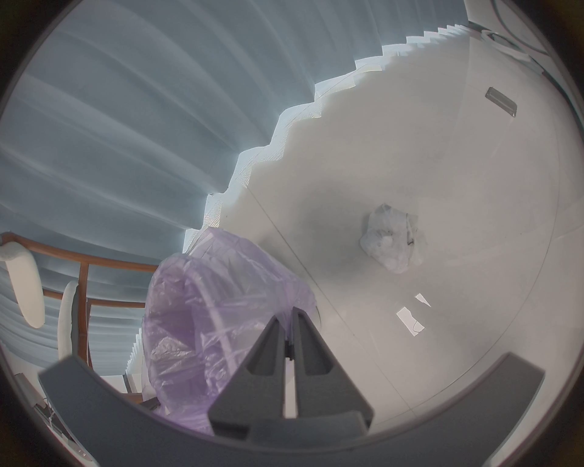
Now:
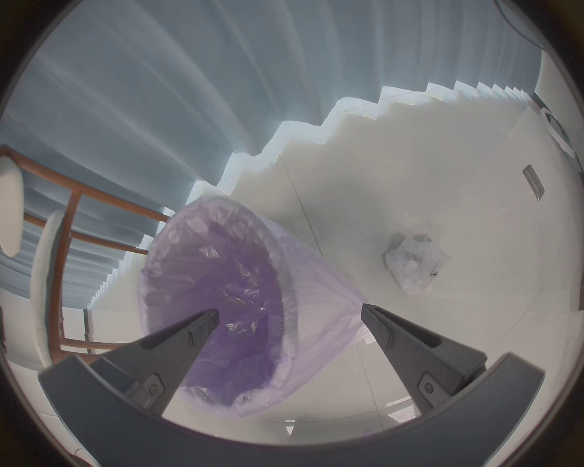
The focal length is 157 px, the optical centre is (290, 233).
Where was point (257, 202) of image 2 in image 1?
[236, 231]
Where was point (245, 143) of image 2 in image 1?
[211, 184]
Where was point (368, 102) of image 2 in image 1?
[308, 104]
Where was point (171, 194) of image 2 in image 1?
[166, 248]
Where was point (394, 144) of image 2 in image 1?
[341, 131]
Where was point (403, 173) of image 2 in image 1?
[357, 154]
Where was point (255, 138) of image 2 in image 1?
[218, 177]
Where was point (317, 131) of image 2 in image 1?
[271, 149]
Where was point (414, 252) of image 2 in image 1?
[381, 227]
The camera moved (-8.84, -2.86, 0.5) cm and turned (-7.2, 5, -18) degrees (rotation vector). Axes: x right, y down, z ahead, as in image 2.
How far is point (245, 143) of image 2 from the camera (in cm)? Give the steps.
Same point in image 1: (211, 184)
Lens distortion: too large to triangulate
Depth ≈ 39.7 cm
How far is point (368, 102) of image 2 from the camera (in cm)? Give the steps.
Same point in image 1: (308, 104)
Lens distortion: too large to triangulate
Depth ≈ 39.4 cm
